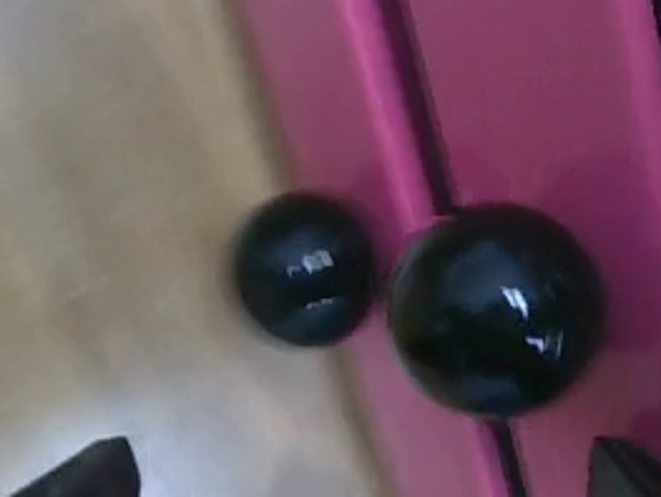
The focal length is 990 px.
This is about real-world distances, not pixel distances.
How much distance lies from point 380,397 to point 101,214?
2.84 inches

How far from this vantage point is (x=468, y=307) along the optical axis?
0.445ft

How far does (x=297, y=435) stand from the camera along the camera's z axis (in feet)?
0.762

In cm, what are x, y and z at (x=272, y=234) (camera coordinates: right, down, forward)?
(-1.1, -0.2, 19.3)

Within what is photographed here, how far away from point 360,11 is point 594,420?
76mm

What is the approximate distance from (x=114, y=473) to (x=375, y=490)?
0.117 m

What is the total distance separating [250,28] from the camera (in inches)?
8.37

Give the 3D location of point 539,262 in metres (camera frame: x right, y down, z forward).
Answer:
(0.029, 0.002, 0.134)

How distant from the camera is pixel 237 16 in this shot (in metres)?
0.217

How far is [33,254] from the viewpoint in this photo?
8.04 inches

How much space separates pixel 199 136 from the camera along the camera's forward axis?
216 mm

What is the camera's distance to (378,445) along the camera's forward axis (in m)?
0.240

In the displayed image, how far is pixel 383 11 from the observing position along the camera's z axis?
16.3 cm

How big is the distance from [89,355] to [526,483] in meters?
0.095

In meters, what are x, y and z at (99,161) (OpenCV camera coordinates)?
(-0.047, -0.017, 0.208)

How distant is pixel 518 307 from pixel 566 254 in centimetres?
1.0

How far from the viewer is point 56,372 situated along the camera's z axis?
20.8 centimetres
